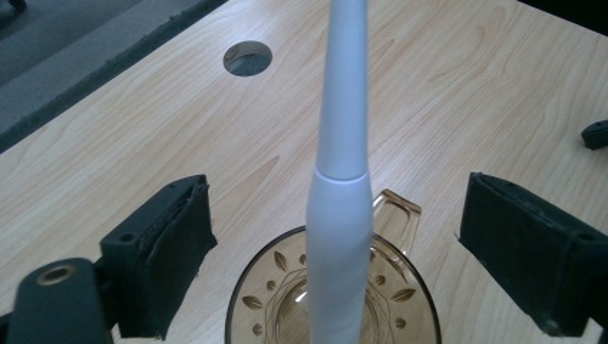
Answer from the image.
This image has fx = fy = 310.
Determine the distance from point (3,141) to point (288,45). (Unit: inches) Roughly is fine. Digits only.
=> 46
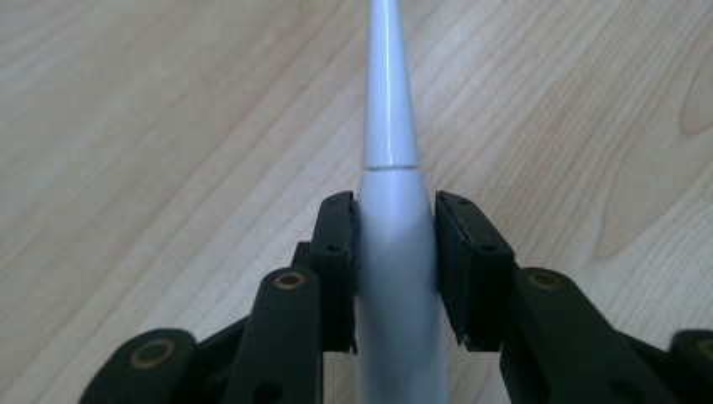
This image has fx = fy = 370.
Determine the distance from point (300,88) to the slender white plastic tapered handle @ (390,244). (Unit: inches) Roughly is fine. Digits only.
=> 3
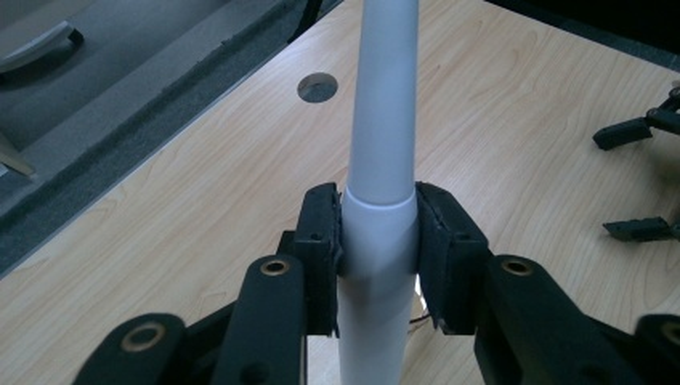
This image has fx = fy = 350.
Determine the distance from the white toothbrush @ (382,145) to point (294,222). (Unit: inches) Roughly is fine. Digits only.
=> 10
